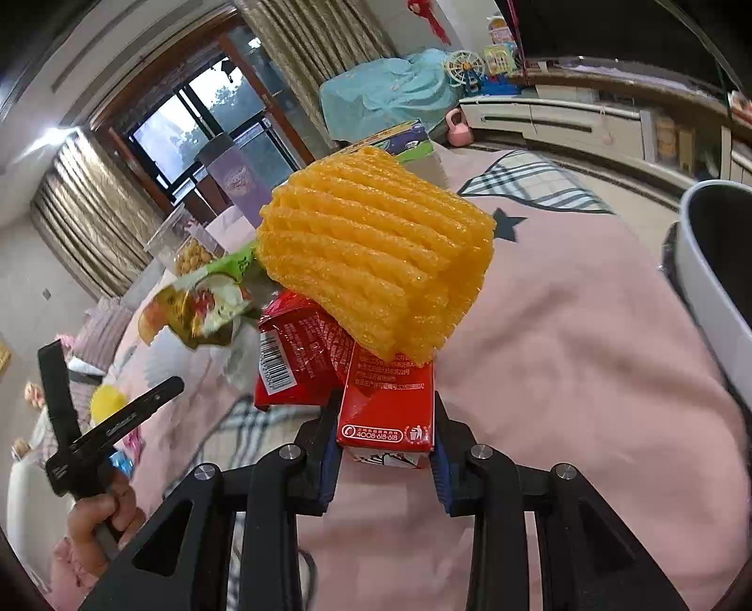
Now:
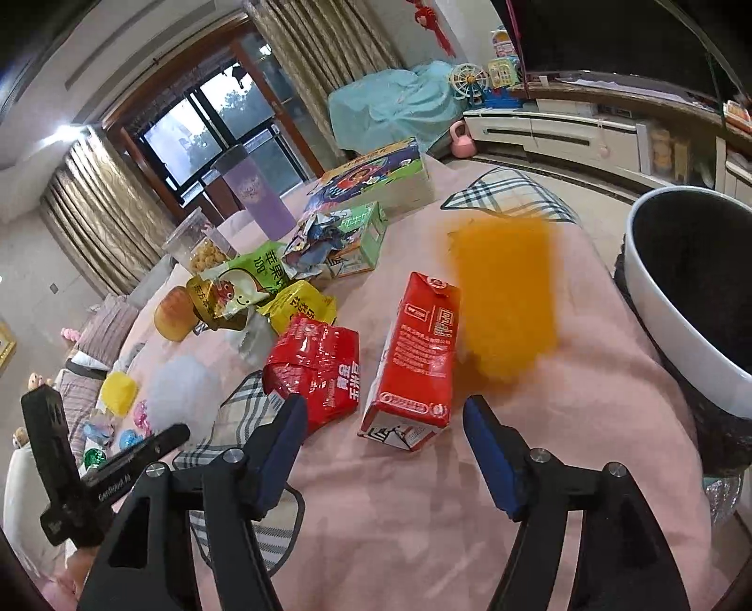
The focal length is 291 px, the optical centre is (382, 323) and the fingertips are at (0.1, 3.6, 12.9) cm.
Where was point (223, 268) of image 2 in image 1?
[202, 273]
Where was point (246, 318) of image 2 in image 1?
[231, 333]
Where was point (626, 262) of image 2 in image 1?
[681, 264]
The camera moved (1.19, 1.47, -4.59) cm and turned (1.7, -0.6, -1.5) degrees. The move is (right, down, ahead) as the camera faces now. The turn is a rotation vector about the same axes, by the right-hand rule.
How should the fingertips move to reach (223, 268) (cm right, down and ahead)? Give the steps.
Match in image 1: (202, 273)
Lens distortion: too large to triangulate
Estimated depth ~ 23.6 cm
Right of the camera ~ -14.6 cm
Down from the camera ~ -5.1 cm
Offset = (right, down, depth) - fingertips = (-14.6, -5.1, 23.6) - (0.1, 3.6, 12.9) = (-14.7, -8.7, 10.7) cm
If I closed now, would that point be between the fingertips? no
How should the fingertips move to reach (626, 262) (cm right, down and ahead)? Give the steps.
Match in image 1: (681, 264)
Lens distortion: too large to triangulate
Estimated depth ~ 13.5 cm
Right of the camera ~ 15.8 cm
Down from the camera ~ -4.0 cm
Offset = (right, down, depth) - fingertips = (15.8, -4.0, 13.5) - (0.1, 3.6, 12.9) = (15.7, -7.6, 0.6) cm
If I closed now, would that point be between the fingertips? no
